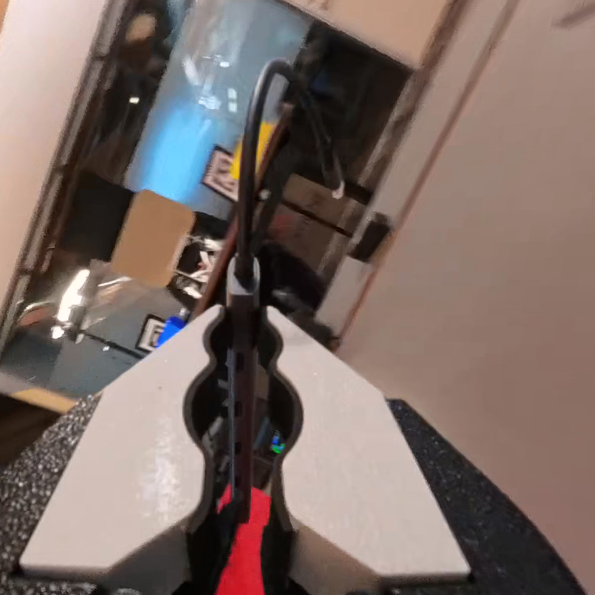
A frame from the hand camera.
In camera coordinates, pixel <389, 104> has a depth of 4183 millimetres.
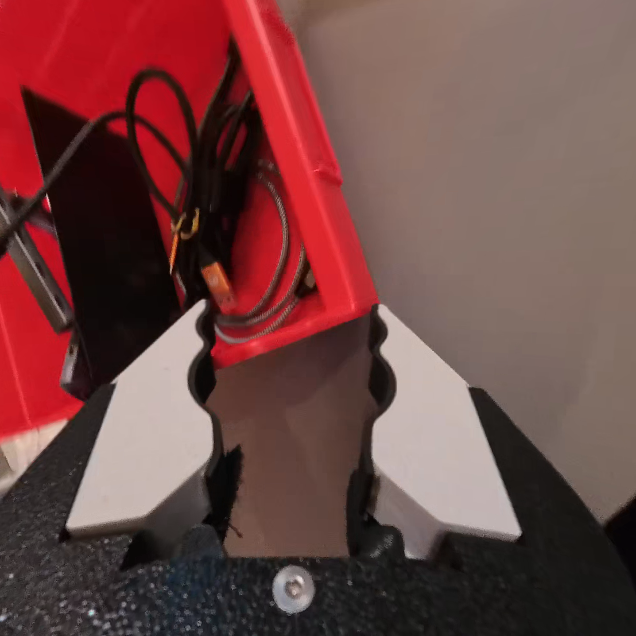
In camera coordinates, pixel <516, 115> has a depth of 162 millimetres.
